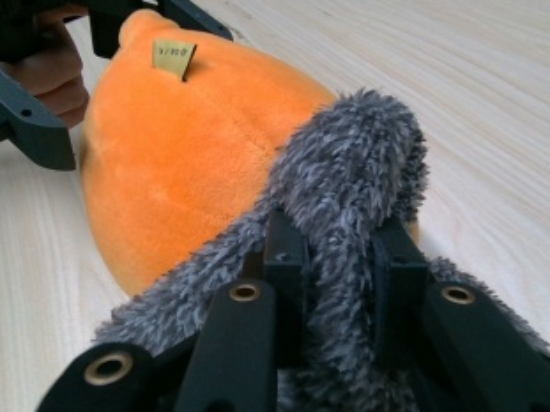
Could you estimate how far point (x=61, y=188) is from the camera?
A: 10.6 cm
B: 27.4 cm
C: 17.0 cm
B

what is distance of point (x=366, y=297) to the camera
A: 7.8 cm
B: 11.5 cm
A

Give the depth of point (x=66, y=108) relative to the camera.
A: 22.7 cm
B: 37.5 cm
A

